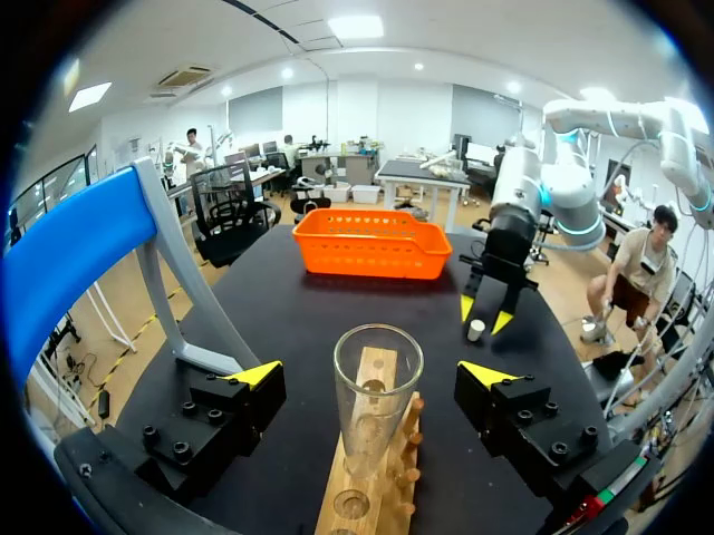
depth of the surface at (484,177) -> approximately 12.8 ft
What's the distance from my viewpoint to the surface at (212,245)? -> approximately 4.1 ft
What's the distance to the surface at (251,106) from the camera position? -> approximately 13.2 ft
